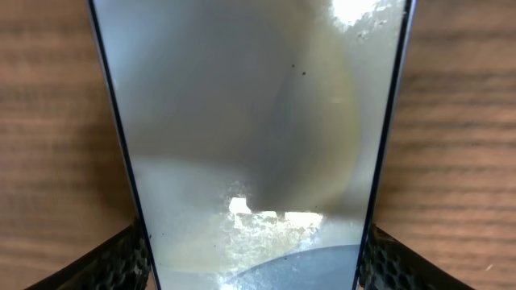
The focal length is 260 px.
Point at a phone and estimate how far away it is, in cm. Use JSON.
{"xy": [253, 81], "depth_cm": 7.3}
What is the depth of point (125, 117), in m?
0.08
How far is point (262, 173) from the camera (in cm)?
8.2
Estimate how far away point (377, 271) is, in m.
0.08
